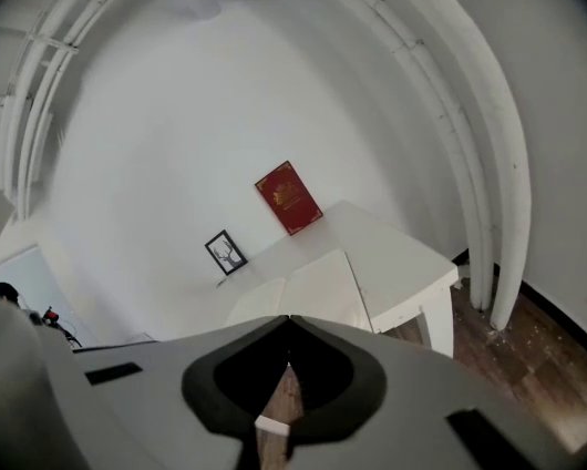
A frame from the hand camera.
1. Tell me the distance from the viewpoint to the notebook at (313, 287). Use cm.
29.9 centimetres
2. What depth would a depth sensor at the camera report for the surface at (387, 196) in cm?
68.5 centimetres
3. please estimate depth for the surface at (287, 155)
Use cm.
65.9 centimetres
4. how far away is the surface at (297, 264) from the camera in this shot
Use cm.
44.3 centimetres
5. The surface at (253, 121) closer than 90 centimetres to the lens? Return a boolean.
True
6. Length of the straight line joining the notebook at (313, 287) and the surface at (162, 143) in cm?
95.3 centimetres
7. Along the viewing direction, how far away is the surface at (222, 202) in cm?
73.6 centimetres
8. Estimate the true distance between the surface at (387, 196) and the surface at (309, 155). Use cm.
39.0 centimetres
